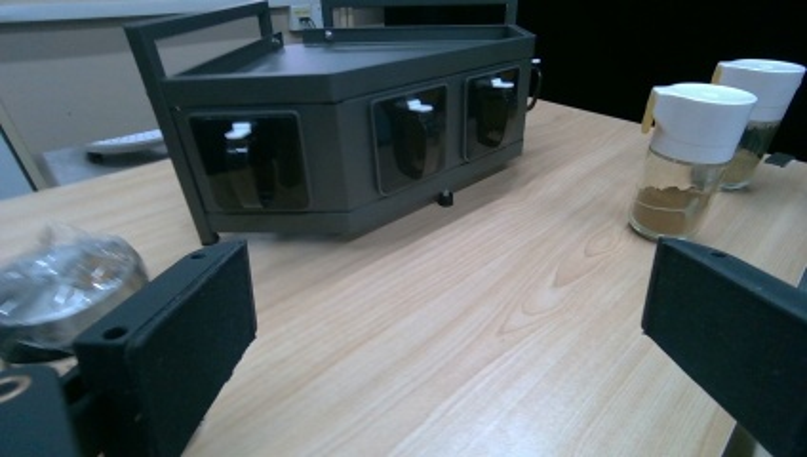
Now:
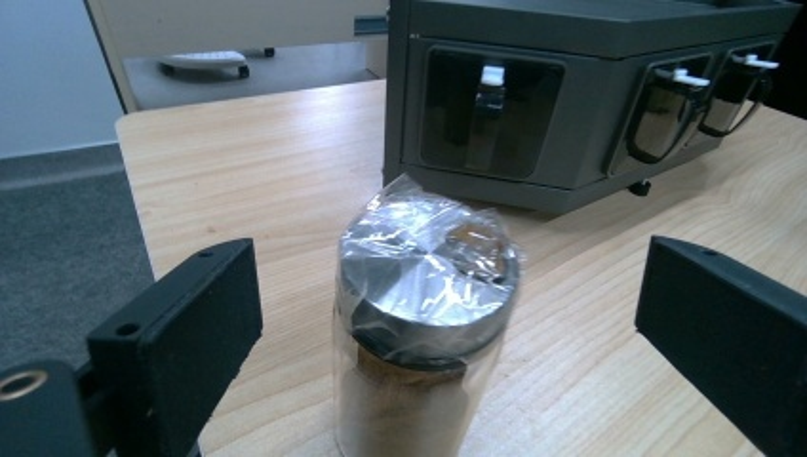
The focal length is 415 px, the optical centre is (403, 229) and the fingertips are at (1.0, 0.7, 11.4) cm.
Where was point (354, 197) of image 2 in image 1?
[181, 247]
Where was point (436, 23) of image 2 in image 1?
[188, 97]
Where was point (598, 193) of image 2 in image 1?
[390, 210]
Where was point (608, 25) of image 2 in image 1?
[316, 78]
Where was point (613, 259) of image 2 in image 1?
[398, 265]
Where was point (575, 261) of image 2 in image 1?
[362, 272]
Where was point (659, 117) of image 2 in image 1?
[412, 140]
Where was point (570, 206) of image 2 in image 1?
[360, 226]
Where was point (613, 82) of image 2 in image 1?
[343, 120]
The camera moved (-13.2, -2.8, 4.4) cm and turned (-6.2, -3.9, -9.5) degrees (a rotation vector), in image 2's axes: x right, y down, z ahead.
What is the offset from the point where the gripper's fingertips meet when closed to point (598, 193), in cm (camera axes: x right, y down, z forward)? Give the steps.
Same point in image 1: (390, 210)
Lens distortion: small
With the camera's turn undone = (390, 210) rotated by (6.2, 3.9, 9.5) degrees = (425, 165)
Disparity in x = 425 - 598 = -173 px
Pixels from centre = 425 - 403 = 22 px
Depth = (focal length · move right - pixels from centre · move ahead) / disparity = (415 · (-13.2) - 22 · 4.4) / (-173) = (-5478 - 96.8) / (-173) = -5574.8 / (-173) = 32.2 cm
Right of the camera = (x - centre x) · depth / focal length = (598 - 403) · 32.2 / 415 = 15.1 cm
Down from the camera = (y - centre y) · depth / focal length = (193 - 229) · 32.2 / 415 = -2.8 cm
Offset = (right, down, depth) - fingertips = (15.1, -2.8, 32.2) - (1.0, 0.7, 11.4) = (14.1, -3.5, 20.8) cm
Would the fingertips close on that exact spot? no
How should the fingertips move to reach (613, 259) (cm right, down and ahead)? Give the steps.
Same point in image 1: (398, 265)
Lens distortion: small
With the camera's turn undone = (398, 265) rotated by (6.2, 3.9, 9.5) degrees = (424, 221)
Disparity in x = 424 - 613 = -189 px
Pixels from centre = 424 - 403 = 21 px
Depth = (focal length · move right - pixels from centre · move ahead) / disparity = (415 · (-13.2) - 21 · 4.4) / (-189) = (-5478 - 92.4) / (-189) = -5570.4 / (-189) = 29.5 cm
Right of the camera = (x - centre x) · depth / focal length = (613 - 403) · 29.5 / 415 = 14.9 cm
Down from the camera = (y - centre y) · depth / focal length = (259 - 229) · 29.5 / 415 = 2.1 cm
Offset = (right, down, depth) - fingertips = (14.9, 2.1, 29.5) - (1.0, 0.7, 11.4) = (13.9, 1.4, 18.1) cm
Would the fingertips close on that exact spot? no
